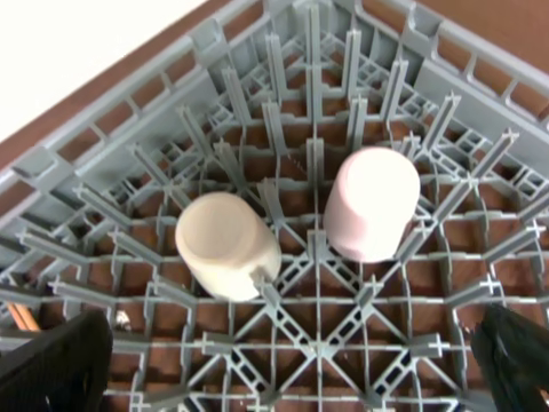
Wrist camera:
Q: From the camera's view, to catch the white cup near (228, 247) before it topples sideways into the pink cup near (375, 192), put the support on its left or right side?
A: right
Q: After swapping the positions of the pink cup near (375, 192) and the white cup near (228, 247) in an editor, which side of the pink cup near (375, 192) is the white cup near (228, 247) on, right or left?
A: right
